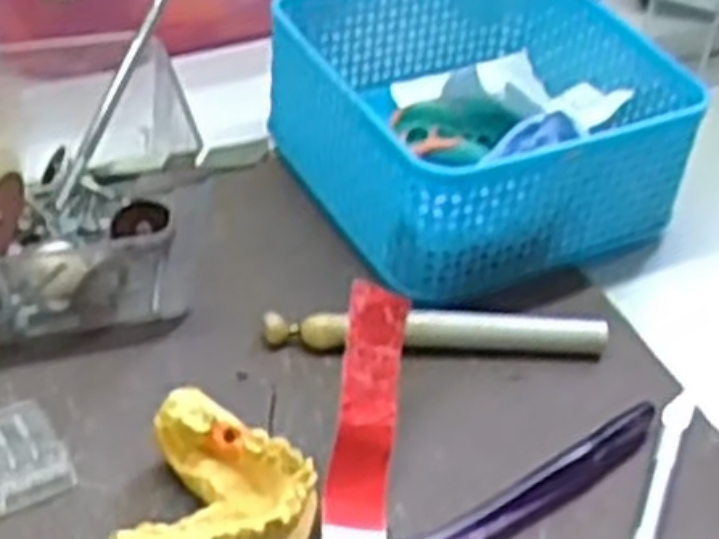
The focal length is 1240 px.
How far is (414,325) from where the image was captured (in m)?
0.42

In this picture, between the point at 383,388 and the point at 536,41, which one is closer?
the point at 383,388

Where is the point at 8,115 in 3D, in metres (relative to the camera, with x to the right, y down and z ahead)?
(-0.139, -0.061, 0.495)

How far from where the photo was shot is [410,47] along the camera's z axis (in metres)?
0.53

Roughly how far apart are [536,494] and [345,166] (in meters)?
0.14

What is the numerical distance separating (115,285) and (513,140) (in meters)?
0.15

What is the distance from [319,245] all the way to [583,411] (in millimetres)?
117

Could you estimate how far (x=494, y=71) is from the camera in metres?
0.55

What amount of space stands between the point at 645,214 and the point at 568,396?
9.2 cm

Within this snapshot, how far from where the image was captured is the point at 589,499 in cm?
38.9

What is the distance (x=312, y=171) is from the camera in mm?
476

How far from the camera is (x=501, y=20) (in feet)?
1.77

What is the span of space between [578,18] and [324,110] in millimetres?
128

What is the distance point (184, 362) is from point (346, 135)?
9.9cm

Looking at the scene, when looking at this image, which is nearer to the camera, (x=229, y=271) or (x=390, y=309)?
(x=390, y=309)

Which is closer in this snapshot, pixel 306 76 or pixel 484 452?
pixel 484 452

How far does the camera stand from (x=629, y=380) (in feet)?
1.39

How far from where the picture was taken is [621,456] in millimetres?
399

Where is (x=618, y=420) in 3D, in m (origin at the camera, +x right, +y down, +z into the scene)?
(0.084, 0.049, 0.400)

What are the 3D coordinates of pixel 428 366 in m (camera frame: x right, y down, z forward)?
(0.024, 0.033, 0.428)

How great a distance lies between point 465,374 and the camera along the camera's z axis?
1.391 feet

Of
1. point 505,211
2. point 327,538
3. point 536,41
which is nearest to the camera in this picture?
point 327,538

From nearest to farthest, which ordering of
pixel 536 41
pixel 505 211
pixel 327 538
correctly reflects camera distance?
pixel 327 538 < pixel 505 211 < pixel 536 41
